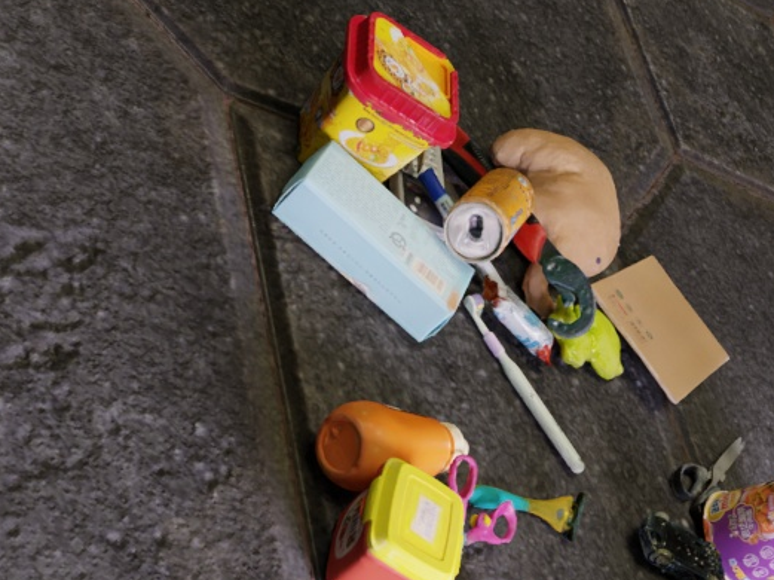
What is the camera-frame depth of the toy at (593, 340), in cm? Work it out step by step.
Edges: (557, 301), (621, 374)
Real span across the line of sight ~ 9.5 cm
Span in the image = sqrt((621 - 557)**2 + (374 - 301)**2) = 97 px
Focal length ~ 1360 px
Distance from the camera = focal length * real span / span in the image = 1360 * 9.5 / 97 = 133.2 cm
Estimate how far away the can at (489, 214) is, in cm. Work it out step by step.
Edges: (522, 173), (458, 255)
Real span across the line of sight ~ 9.4 cm
Span in the image = sqrt((522 - 458)**2 + (255 - 173)**2) = 104 px
Distance from the camera = focal length * real span / span in the image = 1360 * 9.4 / 104 = 122.9 cm
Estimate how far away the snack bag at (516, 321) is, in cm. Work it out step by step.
Edges: (479, 272), (553, 351)
Real span across the line of sight ~ 10.0 cm
Span in the image = sqrt((553 - 479)**2 + (351 - 272)**2) = 108 px
Distance from the camera = focal length * real span / span in the image = 1360 * 10.0 / 108 = 125.9 cm
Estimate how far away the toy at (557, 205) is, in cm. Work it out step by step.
Edges: (505, 132), (547, 313)
Real span across the line of sight ~ 18.8 cm
Span in the image = sqrt((547 - 505)**2 + (313 - 132)**2) = 186 px
Distance from the camera = focal length * real span / span in the image = 1360 * 18.8 / 186 = 137.5 cm
